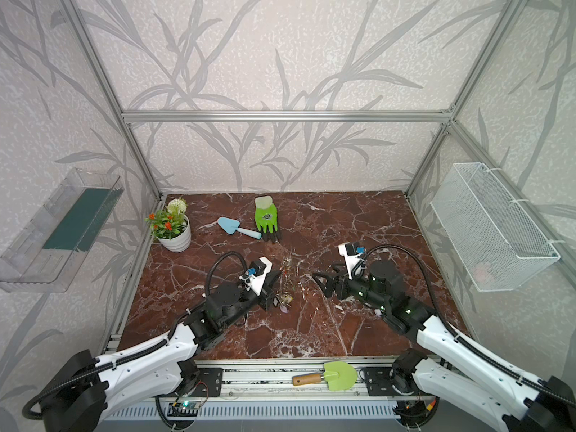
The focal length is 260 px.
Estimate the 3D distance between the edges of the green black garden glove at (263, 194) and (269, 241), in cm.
23.4
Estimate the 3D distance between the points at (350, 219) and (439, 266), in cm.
38.4
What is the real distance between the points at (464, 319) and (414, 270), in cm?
21.9
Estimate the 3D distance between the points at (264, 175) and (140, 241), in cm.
60.3
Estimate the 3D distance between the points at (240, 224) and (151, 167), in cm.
46.2
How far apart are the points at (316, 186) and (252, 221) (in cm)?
35.7
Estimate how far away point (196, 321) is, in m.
0.601
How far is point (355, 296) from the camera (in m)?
0.675
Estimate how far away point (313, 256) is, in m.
1.020
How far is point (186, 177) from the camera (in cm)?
120.2
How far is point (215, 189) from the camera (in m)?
1.262
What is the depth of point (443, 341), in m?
0.508
